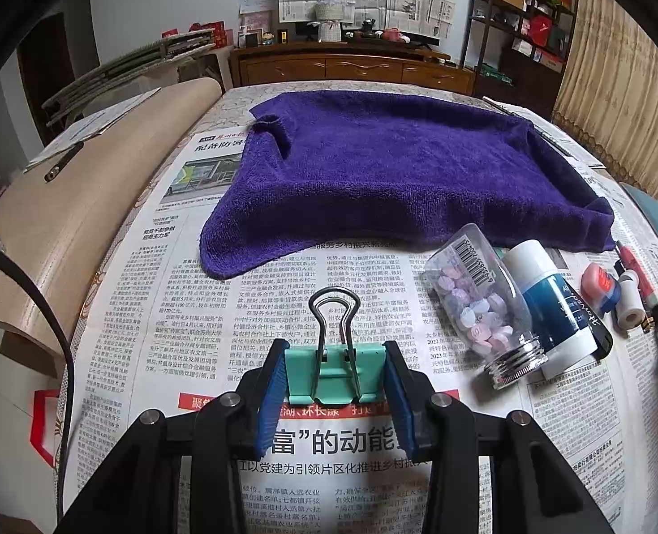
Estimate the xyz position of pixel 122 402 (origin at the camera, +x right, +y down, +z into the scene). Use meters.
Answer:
(-0.110, 0.070, 0.102)

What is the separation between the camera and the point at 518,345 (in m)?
0.098

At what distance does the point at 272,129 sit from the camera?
0.638 feet

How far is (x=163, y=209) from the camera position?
0.198 m

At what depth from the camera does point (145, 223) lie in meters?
0.187

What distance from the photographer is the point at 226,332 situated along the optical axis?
131mm

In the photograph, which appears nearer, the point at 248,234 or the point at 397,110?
the point at 248,234

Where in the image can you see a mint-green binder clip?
[333, 373]

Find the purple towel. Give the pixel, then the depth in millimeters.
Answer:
(397, 173), 214 millimeters

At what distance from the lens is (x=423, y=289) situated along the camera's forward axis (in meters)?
0.147

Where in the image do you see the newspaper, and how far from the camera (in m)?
(191, 325), 0.133 m

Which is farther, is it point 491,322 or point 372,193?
point 372,193

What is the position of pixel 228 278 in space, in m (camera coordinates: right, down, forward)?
(-0.059, 0.006, 0.153)

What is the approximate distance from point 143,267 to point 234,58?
2046 millimetres

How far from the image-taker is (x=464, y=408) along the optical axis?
6.5 centimetres

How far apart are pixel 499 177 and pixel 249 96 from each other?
15.68 inches

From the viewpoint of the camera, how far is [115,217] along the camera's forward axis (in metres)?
0.182

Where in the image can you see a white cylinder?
[630, 303]

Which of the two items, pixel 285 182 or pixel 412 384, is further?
pixel 285 182

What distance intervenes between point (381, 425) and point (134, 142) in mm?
325

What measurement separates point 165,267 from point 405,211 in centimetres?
15.3
